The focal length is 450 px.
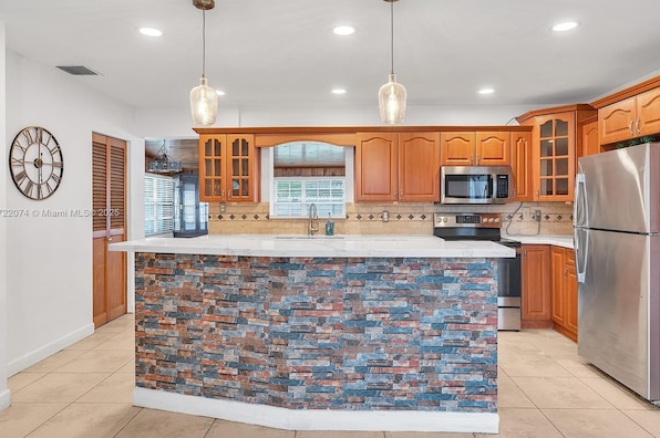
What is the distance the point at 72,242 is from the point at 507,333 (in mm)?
4441

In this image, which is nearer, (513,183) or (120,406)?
(120,406)

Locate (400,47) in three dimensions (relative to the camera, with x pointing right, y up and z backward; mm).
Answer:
(540, 1322, -3407)

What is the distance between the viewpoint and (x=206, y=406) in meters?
2.80

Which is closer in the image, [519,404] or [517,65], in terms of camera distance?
[519,404]

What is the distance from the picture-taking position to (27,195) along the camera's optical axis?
3662mm

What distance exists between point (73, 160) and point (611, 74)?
5172 mm

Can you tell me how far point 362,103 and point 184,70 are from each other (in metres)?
2.09

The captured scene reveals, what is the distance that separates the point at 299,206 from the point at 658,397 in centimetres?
375

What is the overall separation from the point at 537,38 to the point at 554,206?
8.59ft

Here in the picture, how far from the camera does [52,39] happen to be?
129 inches

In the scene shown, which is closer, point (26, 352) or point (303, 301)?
point (303, 301)

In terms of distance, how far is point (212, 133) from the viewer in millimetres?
5210

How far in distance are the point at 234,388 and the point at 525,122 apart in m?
4.25

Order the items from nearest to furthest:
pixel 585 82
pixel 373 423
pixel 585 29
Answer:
pixel 373 423 < pixel 585 29 < pixel 585 82

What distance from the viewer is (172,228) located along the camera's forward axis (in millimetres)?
9340

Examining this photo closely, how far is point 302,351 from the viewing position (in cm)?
263

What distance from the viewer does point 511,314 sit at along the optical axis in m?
4.71

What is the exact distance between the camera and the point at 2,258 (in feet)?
9.72

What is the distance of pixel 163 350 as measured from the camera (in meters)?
2.90

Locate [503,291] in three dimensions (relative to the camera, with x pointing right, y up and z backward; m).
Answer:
(1.83, -0.76, -4.70)

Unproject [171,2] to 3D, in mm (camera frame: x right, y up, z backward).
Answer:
(-964, 1314, -2698)

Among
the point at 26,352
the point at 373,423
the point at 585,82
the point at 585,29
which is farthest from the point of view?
the point at 585,82
